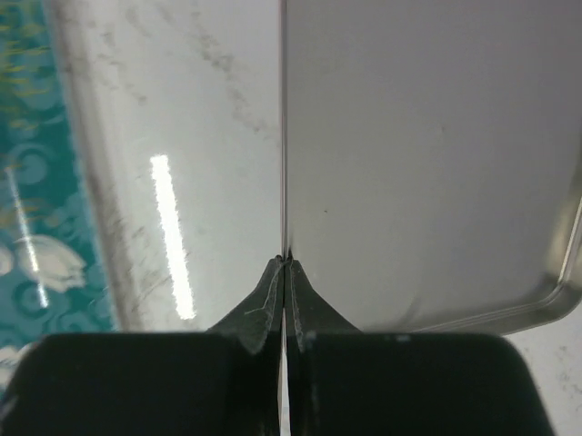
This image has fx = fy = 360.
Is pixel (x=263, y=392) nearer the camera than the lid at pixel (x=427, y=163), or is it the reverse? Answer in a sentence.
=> In this photo, of pixel (x=263, y=392) and the lid at pixel (x=427, y=163), the one closer to the camera is pixel (x=263, y=392).
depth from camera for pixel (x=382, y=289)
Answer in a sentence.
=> Pixel (x=382, y=289) lies at roughly 21.2 centimetres from the camera.
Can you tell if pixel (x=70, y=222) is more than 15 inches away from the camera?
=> No.
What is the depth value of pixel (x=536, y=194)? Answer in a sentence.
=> In camera coordinates, pixel (x=536, y=194) has a depth of 20.6 centimetres.
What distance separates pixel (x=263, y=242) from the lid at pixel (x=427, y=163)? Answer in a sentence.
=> distance from pixel (x=263, y=242) to the lid at pixel (x=427, y=163) is roughly 10.3 centimetres
